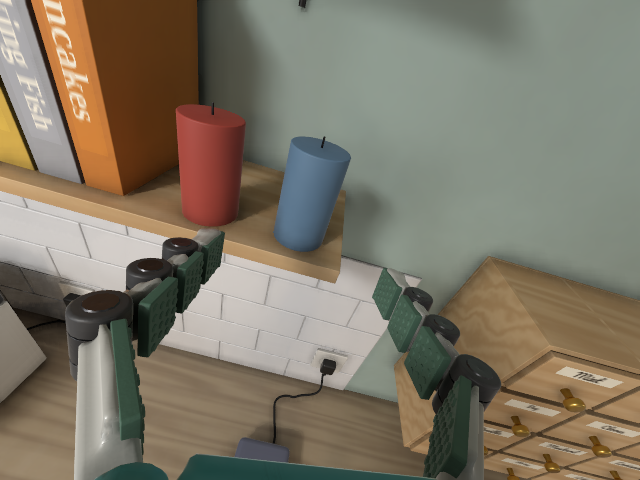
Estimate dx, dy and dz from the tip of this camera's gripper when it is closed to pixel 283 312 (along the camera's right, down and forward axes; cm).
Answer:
(-7.7, 15.2, 45.6)

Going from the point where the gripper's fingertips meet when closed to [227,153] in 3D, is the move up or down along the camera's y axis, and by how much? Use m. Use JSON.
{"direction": "up", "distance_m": 0.094}

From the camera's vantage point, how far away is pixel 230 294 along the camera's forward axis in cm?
58.9

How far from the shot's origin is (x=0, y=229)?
55.3cm

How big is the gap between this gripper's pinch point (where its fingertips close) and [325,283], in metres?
0.394

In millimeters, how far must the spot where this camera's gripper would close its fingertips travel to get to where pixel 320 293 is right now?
417

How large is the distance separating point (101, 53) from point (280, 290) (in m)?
0.453

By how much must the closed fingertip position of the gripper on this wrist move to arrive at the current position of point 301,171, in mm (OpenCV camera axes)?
(-6, -77, 68)

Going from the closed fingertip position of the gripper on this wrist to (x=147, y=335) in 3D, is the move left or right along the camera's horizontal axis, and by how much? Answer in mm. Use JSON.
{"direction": "left", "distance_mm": 46}

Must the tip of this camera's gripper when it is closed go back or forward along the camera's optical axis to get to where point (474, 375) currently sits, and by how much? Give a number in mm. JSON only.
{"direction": "back", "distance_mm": 61}

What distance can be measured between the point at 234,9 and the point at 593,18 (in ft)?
1.304

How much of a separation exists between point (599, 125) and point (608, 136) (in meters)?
0.022

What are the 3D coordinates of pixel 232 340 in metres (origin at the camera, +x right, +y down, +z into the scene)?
(-0.239, 0.274, 0.698)

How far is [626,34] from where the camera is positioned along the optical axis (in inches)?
10.96

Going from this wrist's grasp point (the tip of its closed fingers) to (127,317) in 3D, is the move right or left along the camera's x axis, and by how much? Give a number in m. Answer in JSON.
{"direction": "left", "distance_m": 0.047}

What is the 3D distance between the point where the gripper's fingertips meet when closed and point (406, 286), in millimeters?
58

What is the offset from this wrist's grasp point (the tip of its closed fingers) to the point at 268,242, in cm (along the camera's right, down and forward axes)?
(-4.3, -1.7, 11.5)

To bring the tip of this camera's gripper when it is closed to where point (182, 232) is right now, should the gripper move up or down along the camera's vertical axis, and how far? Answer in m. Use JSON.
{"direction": "up", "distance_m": 0.027}

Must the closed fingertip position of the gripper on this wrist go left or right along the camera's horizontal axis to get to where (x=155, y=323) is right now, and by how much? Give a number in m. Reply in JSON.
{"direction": "left", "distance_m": 0.045}

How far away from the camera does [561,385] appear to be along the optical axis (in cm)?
34.3
